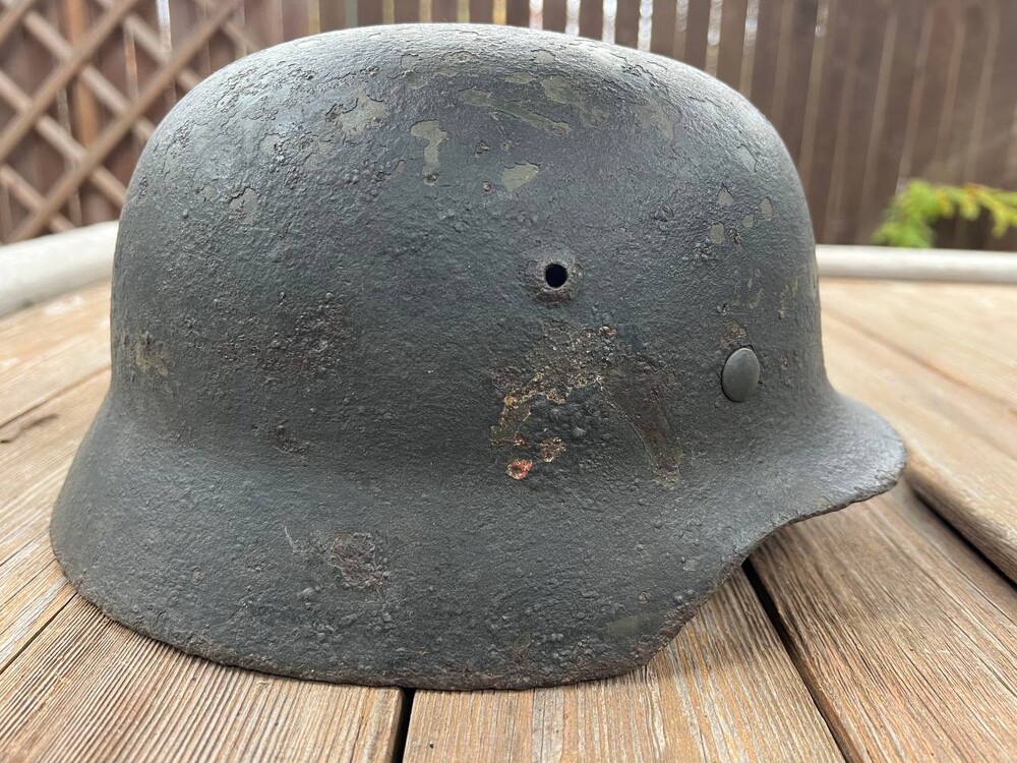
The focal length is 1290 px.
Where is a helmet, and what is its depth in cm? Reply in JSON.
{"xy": [455, 361], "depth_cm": 42.3}
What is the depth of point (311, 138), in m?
0.428
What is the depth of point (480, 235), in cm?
41.9
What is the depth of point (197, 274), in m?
0.440
